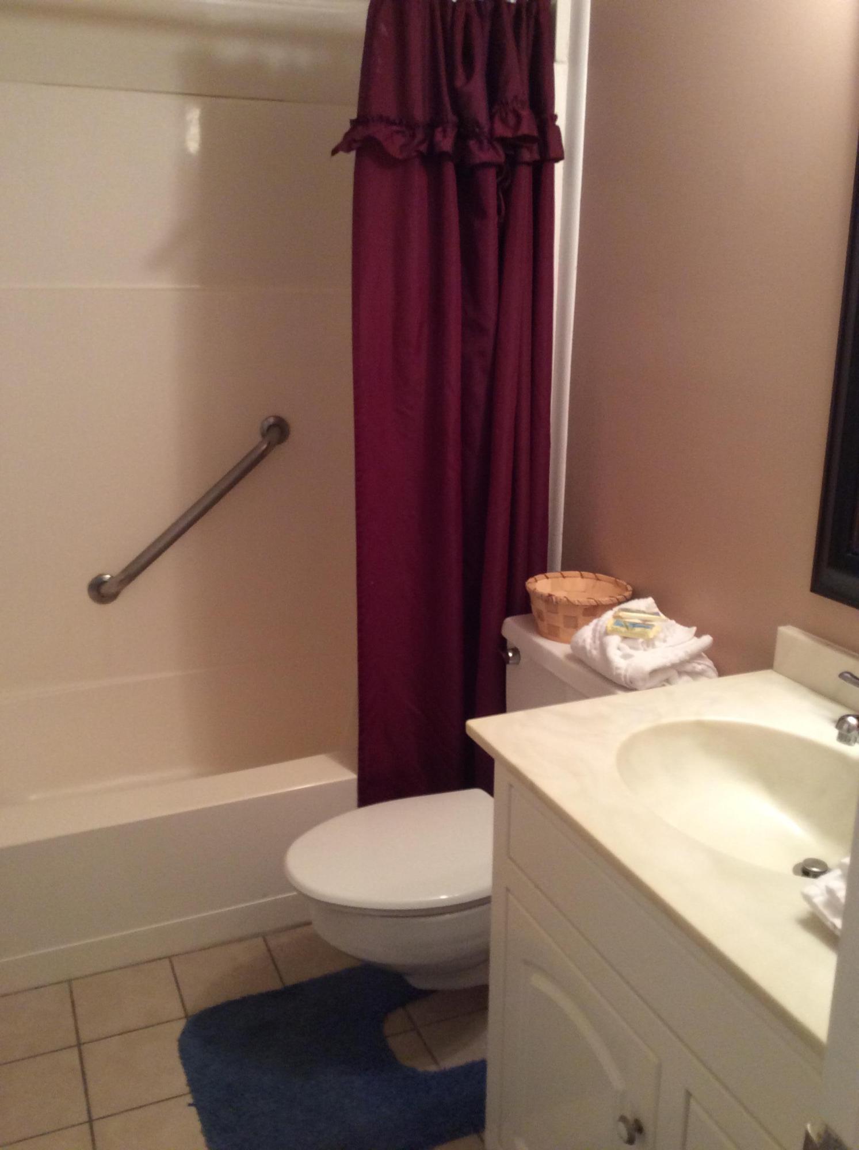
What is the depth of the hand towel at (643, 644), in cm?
188.7
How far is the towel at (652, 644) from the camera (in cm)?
188.7
